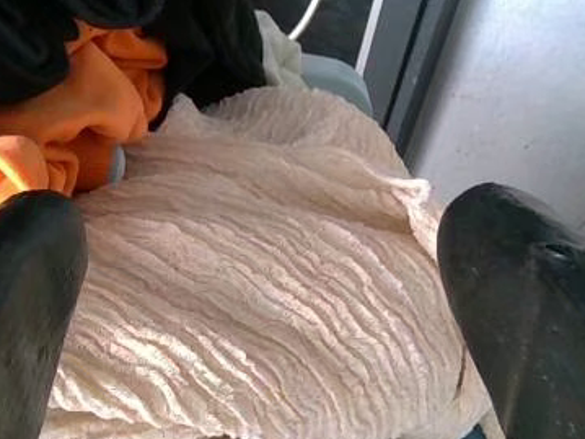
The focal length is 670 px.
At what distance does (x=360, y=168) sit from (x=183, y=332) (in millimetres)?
72

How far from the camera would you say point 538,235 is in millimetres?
80

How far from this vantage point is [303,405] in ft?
0.481

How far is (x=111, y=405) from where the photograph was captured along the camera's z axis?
122mm

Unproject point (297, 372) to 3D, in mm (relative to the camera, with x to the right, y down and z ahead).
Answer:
(1, 33, 146)

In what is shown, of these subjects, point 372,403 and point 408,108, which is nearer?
point 372,403

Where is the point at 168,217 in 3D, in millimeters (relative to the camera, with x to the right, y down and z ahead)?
(-29, 0, 153)

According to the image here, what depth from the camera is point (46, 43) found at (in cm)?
14.2

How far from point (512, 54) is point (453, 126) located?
0.389ft

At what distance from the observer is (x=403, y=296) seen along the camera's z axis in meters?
0.166

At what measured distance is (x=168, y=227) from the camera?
0.491ft

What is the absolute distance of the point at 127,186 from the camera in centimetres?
17.2

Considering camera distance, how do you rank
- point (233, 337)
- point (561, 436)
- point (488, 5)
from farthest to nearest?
point (488, 5) > point (233, 337) > point (561, 436)

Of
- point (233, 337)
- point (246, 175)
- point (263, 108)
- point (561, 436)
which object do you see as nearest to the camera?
point (561, 436)

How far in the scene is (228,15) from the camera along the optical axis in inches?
9.27

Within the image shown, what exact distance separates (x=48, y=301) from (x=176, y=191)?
0.088 meters

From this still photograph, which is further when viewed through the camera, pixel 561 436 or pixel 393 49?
pixel 393 49

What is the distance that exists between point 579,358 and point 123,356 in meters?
0.086

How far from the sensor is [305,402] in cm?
14.7

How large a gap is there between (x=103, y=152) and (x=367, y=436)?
9.7 cm

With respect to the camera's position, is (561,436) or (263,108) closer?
(561,436)

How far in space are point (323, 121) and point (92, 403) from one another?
14.5cm

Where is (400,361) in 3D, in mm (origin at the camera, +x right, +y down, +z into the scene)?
(25, 34, 163)
